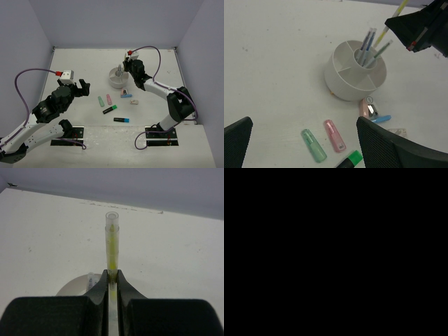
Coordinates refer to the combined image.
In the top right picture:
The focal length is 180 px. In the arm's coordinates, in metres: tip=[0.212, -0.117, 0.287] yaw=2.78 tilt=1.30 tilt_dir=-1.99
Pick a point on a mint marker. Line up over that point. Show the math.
Mint marker: pixel (314, 145)
Spot straight below the gripper: (279, 163)
Gap right in the picture ≈ 0.079 m
Gap up in the picture ≈ 0.044 m
Picture right, in the arm's axes = (cos(yaw), sin(yaw)) = (cos(2.78), sin(2.78)) = (-0.935, 0.354)
Picture up, in the arm's axes = (-sin(yaw), cos(yaw)) = (-0.354, -0.935)
Move = gap right × picture right + gap up × picture up = 0.079 × (-0.935, 0.354) + 0.044 × (-0.354, -0.935) = (-0.089, -0.013) m
Target = tip + move = (0.212, -0.117) + (-0.089, -0.013) = (0.123, -0.130) m
Length of the move = √((-0.089)² + (-0.013)²) = 0.090 m
Already lined up (within 0.02 m)? 0.090 ≥ 0.02, so no
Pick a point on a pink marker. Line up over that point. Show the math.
Pink marker: pixel (334, 135)
Spot straight below the gripper: (279, 163)
Gap right in the picture ≈ 0.131 m
Gap up in the picture ≈ 0.070 m
Picture right, in the arm's axes = (cos(yaw), sin(yaw)) = (cos(2.78), sin(2.78)) = (-0.935, 0.354)
Picture up, in the arm's axes = (-sin(yaw), cos(yaw)) = (-0.354, -0.935)
Move = gap right × picture right + gap up × picture up = 0.131 × (-0.935, 0.354) + 0.070 × (-0.354, -0.935) = (-0.147, -0.019) m
Target = tip + move = (0.212, -0.117) + (-0.147, -0.019) = (0.065, -0.136) m
Length of the move = √((-0.147)² + (-0.019)²) = 0.148 m
Already lined up (within 0.02 m)? 0.148 ≥ 0.02, so no
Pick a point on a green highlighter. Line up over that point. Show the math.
Green highlighter: pixel (344, 167)
Spot straight below the gripper: (279, 163)
Gap right in the picture ≈ 0.151 m
Gap up in the picture ≈ -0.006 m
Picture right, in the arm's axes = (cos(yaw), sin(yaw)) = (cos(2.78), sin(2.78)) = (-0.935, 0.354)
Picture up, in the arm's axes = (-sin(yaw), cos(yaw)) = (-0.354, -0.935)
Move = gap right × picture right + gap up × picture up = 0.151 × (-0.935, 0.354) + (-0.006) × (-0.354, -0.935) = (-0.139, 0.059) m
Target = tip + move = (0.212, -0.117) + (-0.139, 0.059) = (0.073, -0.058) m
Length of the move = √((-0.139)² + 0.059²) = 0.151 m
Already lined up (within 0.02 m)? 0.151 ≥ 0.02, so no
